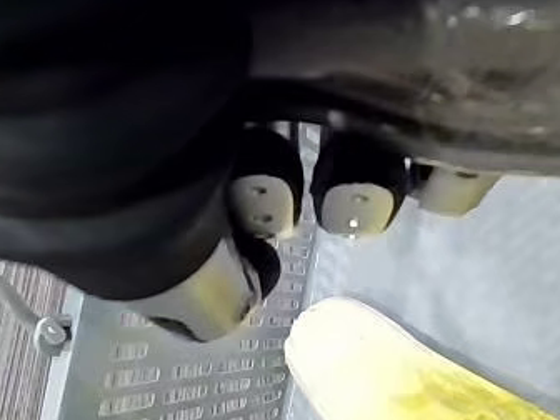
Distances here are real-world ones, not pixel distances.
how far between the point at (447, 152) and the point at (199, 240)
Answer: The distance is about 1.6 inches.
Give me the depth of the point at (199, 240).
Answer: Looks like 3.0 inches.
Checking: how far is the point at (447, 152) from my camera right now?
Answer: 3.1 inches, roughly.
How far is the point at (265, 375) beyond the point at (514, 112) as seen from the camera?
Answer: 11.7 inches.
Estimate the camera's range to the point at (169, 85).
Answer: Somewhere near 2.3 inches.
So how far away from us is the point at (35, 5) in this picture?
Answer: It's about 1.9 inches away.
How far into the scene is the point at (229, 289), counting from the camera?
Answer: It's about 3.7 inches away.
